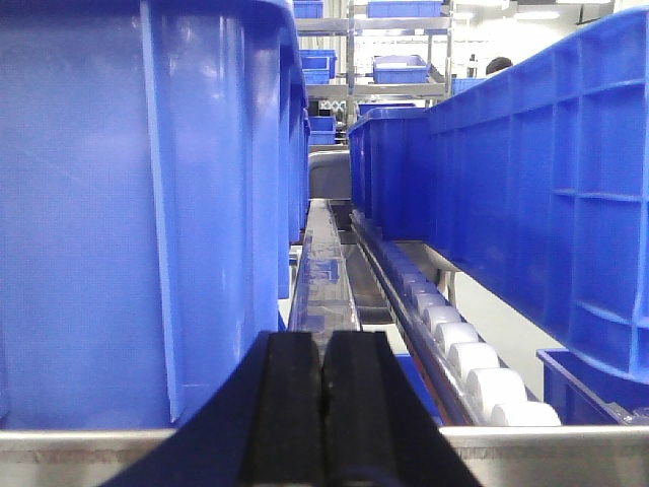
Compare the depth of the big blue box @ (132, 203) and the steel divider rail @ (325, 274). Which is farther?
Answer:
The steel divider rail
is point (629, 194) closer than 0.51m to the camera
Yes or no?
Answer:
Yes
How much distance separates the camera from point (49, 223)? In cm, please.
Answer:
18.7cm
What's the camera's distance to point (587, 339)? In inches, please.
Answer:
10.2in
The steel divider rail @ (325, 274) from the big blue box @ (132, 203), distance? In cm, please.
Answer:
26.1cm
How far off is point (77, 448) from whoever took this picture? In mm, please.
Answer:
177mm
